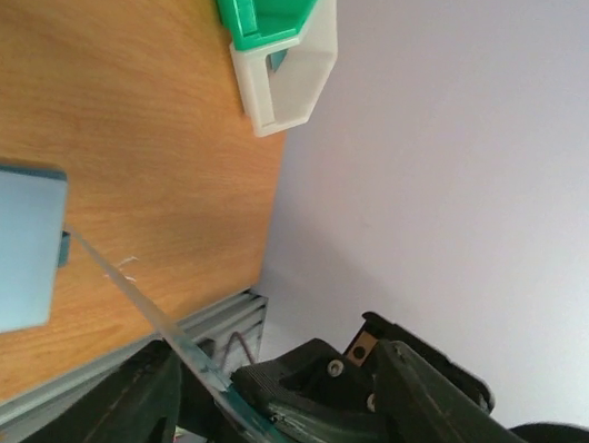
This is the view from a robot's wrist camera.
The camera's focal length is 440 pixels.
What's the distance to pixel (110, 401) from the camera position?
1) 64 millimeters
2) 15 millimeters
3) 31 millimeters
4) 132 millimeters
1
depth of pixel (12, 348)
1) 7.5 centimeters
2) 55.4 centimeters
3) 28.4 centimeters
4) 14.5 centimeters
3
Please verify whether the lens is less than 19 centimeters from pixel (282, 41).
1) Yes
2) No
2
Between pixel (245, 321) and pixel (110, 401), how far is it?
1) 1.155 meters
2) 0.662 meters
2
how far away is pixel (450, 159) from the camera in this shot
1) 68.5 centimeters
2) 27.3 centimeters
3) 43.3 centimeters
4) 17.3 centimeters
1
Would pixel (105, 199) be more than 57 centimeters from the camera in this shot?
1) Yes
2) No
2
